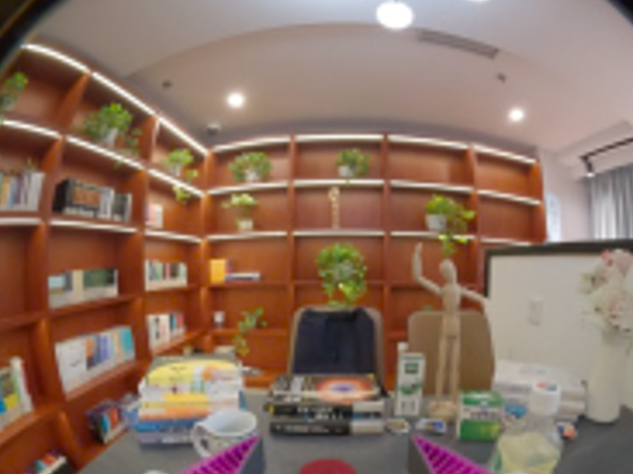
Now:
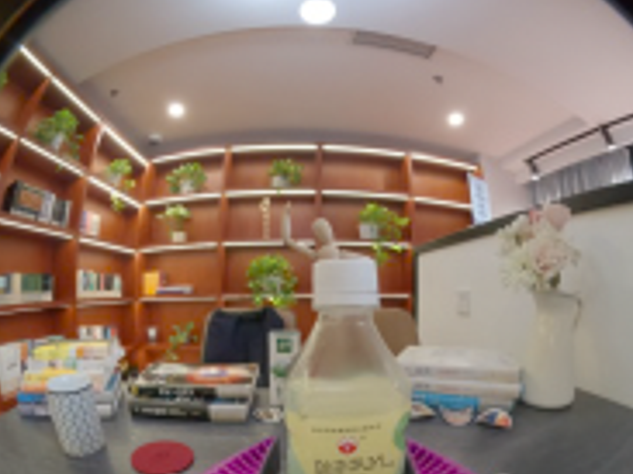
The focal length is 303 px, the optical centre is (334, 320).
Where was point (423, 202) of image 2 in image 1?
[487, 195]
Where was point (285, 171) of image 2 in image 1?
[352, 161]
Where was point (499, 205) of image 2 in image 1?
[557, 198]
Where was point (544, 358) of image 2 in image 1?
[603, 383]
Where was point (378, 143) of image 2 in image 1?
[442, 135]
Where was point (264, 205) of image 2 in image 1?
[333, 195]
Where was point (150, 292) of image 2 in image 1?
[217, 278]
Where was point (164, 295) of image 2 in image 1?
[232, 282]
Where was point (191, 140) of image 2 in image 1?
[253, 129]
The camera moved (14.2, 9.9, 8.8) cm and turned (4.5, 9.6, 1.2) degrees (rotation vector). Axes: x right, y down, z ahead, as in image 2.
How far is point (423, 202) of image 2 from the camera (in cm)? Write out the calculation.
In image 1: (487, 195)
Lens distortion: too large to triangulate
Estimated depth ≈ 245.6 cm
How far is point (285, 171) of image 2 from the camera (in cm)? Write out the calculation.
In image 1: (352, 161)
Lens distortion: too large to triangulate
Estimated depth ≈ 227.5 cm
